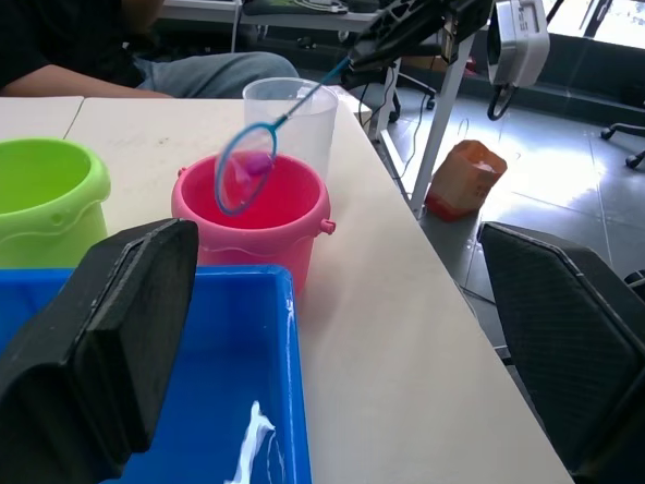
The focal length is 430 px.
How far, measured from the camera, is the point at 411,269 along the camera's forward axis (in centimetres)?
41.0

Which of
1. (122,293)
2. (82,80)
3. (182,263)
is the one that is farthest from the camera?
(82,80)

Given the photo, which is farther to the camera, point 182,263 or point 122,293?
point 182,263

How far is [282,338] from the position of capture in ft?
0.776

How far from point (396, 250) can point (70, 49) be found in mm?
878

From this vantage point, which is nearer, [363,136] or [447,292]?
[447,292]

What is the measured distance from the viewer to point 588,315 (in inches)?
2.56

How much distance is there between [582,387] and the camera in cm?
6.6

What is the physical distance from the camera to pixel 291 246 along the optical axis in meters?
0.310

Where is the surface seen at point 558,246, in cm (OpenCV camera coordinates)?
(4.1, 0.1, 7.4)

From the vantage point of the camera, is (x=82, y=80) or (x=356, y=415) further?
(x=82, y=80)

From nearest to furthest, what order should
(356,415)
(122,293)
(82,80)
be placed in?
(122,293) → (356,415) → (82,80)

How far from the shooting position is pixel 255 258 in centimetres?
29.9

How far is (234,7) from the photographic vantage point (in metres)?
1.172

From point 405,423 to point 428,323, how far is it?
0.316ft

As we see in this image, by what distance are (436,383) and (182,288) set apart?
0.879 feet

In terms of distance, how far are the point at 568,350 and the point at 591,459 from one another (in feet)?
0.055

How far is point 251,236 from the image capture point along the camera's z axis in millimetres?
287

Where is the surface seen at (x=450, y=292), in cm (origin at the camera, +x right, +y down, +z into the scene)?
(11.5, 4.6, 38.8)

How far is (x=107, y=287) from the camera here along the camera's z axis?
0.063 meters

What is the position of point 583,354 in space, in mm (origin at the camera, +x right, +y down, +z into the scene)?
(40, 17, 66)

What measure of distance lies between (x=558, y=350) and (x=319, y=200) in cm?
26.3
